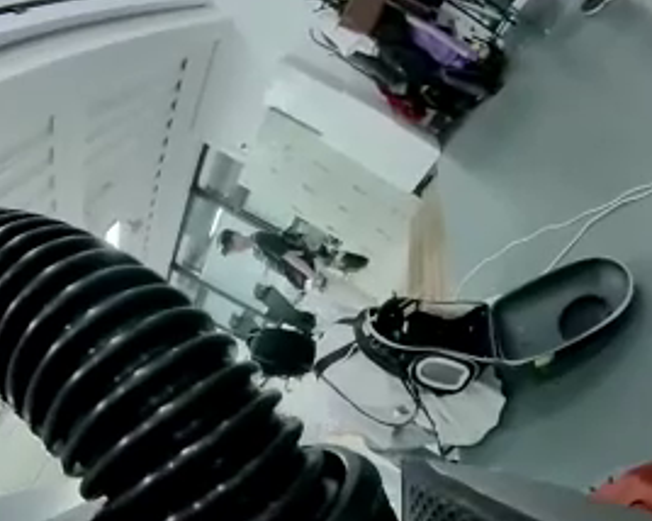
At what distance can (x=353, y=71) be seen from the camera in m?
3.479

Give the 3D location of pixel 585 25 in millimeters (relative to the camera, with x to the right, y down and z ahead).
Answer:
(1562, -1397, 1796)

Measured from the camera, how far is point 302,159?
12.328ft

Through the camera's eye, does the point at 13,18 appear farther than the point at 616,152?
Yes

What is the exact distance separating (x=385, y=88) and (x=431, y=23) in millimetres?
707

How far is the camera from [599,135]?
1.357 m

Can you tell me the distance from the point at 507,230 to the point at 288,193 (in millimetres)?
2694

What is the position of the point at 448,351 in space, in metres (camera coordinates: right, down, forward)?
(0.358, 0.261, 1.035)

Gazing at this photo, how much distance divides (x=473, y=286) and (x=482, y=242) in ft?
0.896

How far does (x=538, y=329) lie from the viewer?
3.545ft

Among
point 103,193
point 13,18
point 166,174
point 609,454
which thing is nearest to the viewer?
point 609,454

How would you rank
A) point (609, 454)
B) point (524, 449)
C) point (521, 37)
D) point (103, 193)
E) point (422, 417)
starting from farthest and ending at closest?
1. point (103, 193)
2. point (521, 37)
3. point (422, 417)
4. point (524, 449)
5. point (609, 454)

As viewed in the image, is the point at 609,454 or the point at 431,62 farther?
the point at 431,62

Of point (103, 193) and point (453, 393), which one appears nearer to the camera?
point (453, 393)

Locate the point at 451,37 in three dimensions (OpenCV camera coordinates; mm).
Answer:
(1045, -1815, 2746)

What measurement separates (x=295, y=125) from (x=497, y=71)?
190.5cm

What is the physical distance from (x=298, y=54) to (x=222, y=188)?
230.5 cm

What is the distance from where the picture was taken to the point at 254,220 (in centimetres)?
530.6

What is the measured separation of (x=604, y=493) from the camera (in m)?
0.399

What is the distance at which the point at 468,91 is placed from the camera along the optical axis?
2908 millimetres

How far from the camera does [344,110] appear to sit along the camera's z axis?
335.7cm

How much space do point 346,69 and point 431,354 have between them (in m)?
3.236

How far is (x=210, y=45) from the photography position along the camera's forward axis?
3.483 metres
